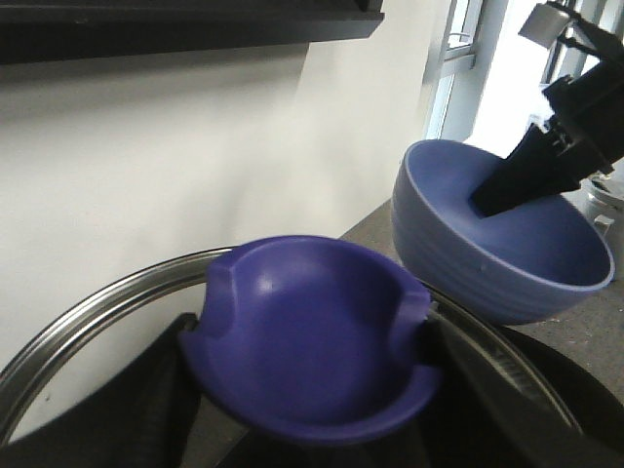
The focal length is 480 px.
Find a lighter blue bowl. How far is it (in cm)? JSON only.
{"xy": [521, 277], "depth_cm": 25.5}
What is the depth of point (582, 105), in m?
0.317
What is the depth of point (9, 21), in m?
0.181
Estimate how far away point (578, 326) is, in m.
0.591
